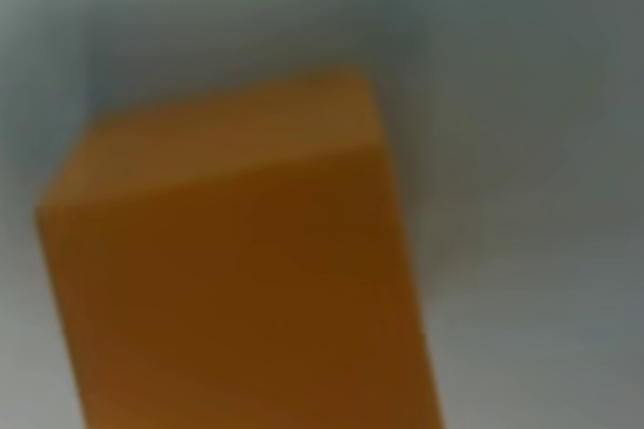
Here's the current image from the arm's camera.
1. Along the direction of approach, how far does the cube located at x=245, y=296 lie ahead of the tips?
0.3 inches
